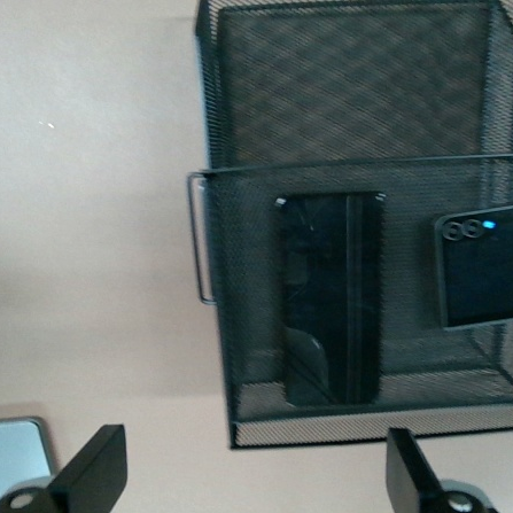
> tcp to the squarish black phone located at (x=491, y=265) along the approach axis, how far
15 cm
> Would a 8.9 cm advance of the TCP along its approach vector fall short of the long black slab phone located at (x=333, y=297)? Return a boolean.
True
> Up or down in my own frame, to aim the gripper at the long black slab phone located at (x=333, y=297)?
Up
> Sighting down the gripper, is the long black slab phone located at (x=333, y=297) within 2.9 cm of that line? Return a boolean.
False
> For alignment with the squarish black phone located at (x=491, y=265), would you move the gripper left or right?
Right
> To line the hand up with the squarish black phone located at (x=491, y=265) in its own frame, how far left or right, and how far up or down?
15 cm right; 5 cm up
